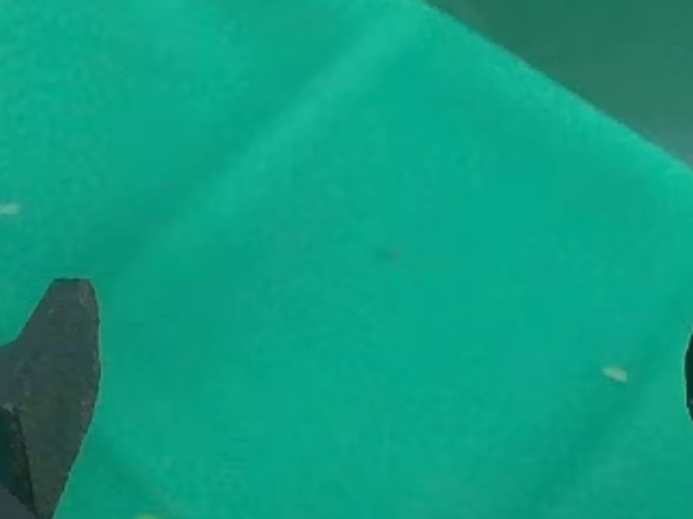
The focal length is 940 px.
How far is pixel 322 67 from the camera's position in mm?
607

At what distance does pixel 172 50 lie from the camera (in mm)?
635

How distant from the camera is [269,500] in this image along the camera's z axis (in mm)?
513

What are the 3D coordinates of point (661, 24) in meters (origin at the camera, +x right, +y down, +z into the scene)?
(0.192, -0.143, 0.570)

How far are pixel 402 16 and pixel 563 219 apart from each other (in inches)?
6.90

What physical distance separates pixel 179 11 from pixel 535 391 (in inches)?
13.92

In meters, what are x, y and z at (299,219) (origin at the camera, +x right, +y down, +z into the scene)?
(-0.029, -0.024, 0.571)

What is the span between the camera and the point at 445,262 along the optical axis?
0.54m

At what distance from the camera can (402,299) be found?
541 mm

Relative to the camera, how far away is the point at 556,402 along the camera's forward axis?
50.6 centimetres

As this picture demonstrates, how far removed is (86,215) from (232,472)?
0.646 feet

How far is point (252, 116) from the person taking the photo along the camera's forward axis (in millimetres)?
604

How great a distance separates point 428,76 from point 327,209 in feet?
0.35

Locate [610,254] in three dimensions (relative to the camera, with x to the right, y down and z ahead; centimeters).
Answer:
(14.8, -0.3, 52.8)

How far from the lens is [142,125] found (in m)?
0.62

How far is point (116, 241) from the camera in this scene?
59.0 centimetres

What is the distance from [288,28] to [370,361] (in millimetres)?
235

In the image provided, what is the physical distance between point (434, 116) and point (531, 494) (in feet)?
0.76
